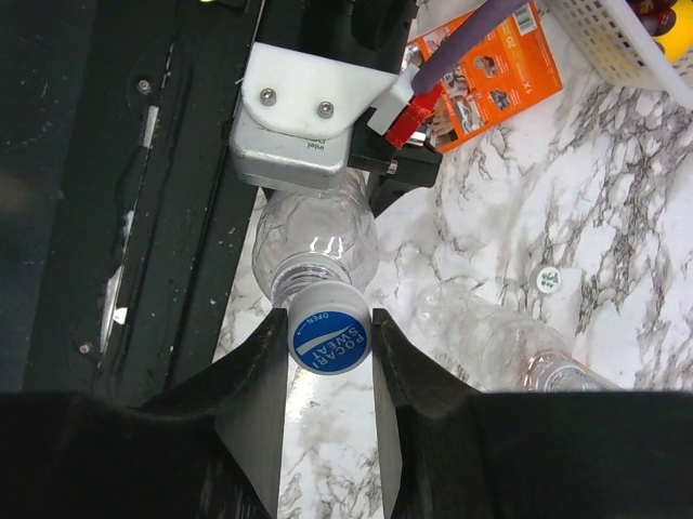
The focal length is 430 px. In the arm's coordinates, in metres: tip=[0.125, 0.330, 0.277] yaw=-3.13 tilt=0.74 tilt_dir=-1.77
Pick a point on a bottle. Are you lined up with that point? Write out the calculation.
Bottle: pixel (316, 243)
Where the gripper would land, going straight down: (332, 317)
Offset right in the picture ≈ -0.001 m
Offset up in the picture ≈ 0.023 m
Picture right, in the arm's axes = (cos(yaw), sin(yaw)) = (cos(-3.13), sin(-3.13)) = (-1.000, -0.012)
Picture up, in the arm's axes = (-sin(yaw), cos(yaw)) = (0.012, -1.000)
Move = offset right * picture right + offset up * picture up = -0.001 * (-1.000, -0.012) + 0.023 * (0.012, -1.000) = (0.001, -0.023) m
Goal = tip + move = (0.125, 0.330) + (0.001, -0.023) = (0.126, 0.307) m
Length of the move = sqrt(0.001^2 + (-0.023)^2) = 0.023 m
Lined up (within 0.02 m)? 0.023 >= 0.02, so no
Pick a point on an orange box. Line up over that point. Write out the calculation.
Orange box: pixel (506, 75)
Where the gripper would land, going straight down: (332, 317)
Offset right in the picture ≈ 0.199 m
Offset up in the picture ≈ 0.152 m
Picture right, in the arm's axes = (cos(yaw), sin(yaw)) = (cos(-3.13), sin(-3.13)) = (-1.000, -0.012)
Picture up, in the arm's axes = (-sin(yaw), cos(yaw)) = (0.012, -1.000)
Move = offset right * picture right + offset up * picture up = 0.199 * (-1.000, -0.012) + 0.152 * (0.012, -1.000) = (-0.197, -0.154) m
Goal = tip + move = (0.125, 0.330) + (-0.197, -0.154) = (-0.072, 0.176) m
Length of the move = sqrt((-0.197)^2 + (-0.154)^2) = 0.250 m
Lined up before the move (within 0.02 m)? 0.250 >= 0.02, so no
